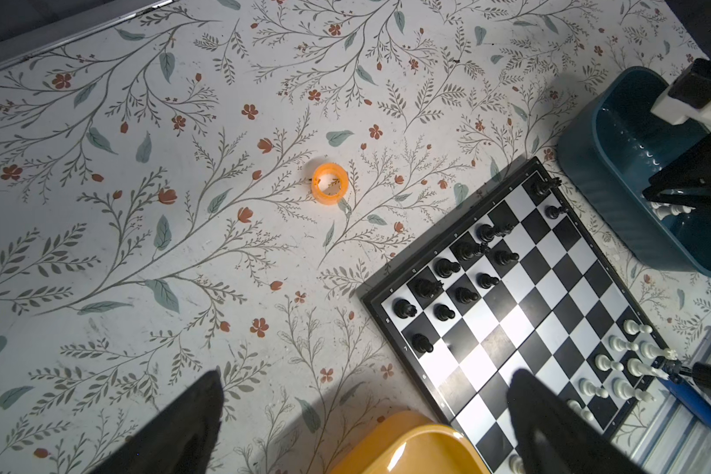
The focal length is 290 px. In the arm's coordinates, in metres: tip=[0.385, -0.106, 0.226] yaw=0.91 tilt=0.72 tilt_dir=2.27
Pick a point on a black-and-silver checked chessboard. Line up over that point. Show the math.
Black-and-silver checked chessboard: at (542, 321)
Spot straight below the gripper: (325, 324)
Offset right in the image: about 0.244 m
Offset up in the image: about -0.003 m
Image right, in the arm's axes = (cos(yaw), sin(yaw)) = (cos(0.91), sin(0.91)) = (0.614, 0.790)
Image up, in the arm's axes = (-sin(yaw), cos(yaw)) = (-0.790, 0.614)
Move = offset right * image right + offset up * image up = 0.244 * (0.614, 0.790) + (-0.003) * (-0.790, 0.614) = (0.152, 0.191) m
Goal = tip + move = (0.385, -0.106) + (0.152, 0.191) = (0.537, 0.085) m
Length of the move = sqrt(0.152^2 + 0.191^2) = 0.244 m
Lined up to begin with (within 0.02 m)? 0.244 >= 0.02, so no
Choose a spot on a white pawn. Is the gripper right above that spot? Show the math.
White pawn: at (605, 365)
Spot straight below the gripper: (325, 324)
Offset right in the image: about 0.313 m
Offset up in the image: about -0.048 m
Image right, in the arm's axes = (cos(yaw), sin(yaw)) = (cos(0.91), sin(0.91)) = (0.614, 0.790)
Image up, in the arm's axes = (-sin(yaw), cos(yaw)) = (-0.790, 0.614)
Move = offset right * image right + offset up * image up = 0.313 * (0.614, 0.790) + (-0.048) * (-0.790, 0.614) = (0.230, 0.218) m
Goal = tip + move = (0.385, -0.106) + (0.230, 0.218) = (0.615, 0.112) m
Length of the move = sqrt(0.230^2 + 0.218^2) = 0.317 m
Lined up (within 0.02 m)? 0.317 >= 0.02, so no
